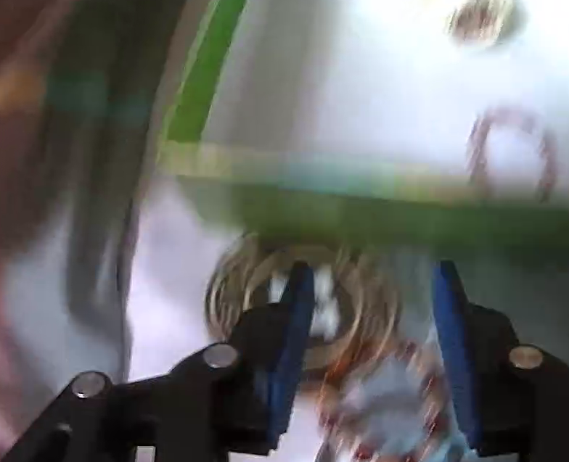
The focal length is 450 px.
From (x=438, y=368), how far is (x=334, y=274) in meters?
0.06

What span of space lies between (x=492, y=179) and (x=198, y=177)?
144mm

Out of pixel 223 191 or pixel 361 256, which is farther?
pixel 361 256

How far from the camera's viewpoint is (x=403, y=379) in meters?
0.18

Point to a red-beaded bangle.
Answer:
(386, 414)

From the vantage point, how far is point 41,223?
17.3 centimetres

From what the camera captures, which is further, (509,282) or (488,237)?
(509,282)

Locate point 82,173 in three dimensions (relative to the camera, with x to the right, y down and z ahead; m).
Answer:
(-0.092, -0.022, 0.185)

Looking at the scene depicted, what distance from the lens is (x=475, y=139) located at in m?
0.21

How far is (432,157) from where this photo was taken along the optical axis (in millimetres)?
212

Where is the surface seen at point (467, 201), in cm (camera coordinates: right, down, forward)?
(6.0, -0.9, 13.7)

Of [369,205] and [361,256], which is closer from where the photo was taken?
[369,205]

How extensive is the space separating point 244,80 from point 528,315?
18.6 centimetres

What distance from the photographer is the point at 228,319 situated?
0.620 ft

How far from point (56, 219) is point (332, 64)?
16.6cm

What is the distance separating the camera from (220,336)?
0.19m

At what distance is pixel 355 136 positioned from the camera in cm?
21.9

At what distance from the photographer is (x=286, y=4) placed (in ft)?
0.83
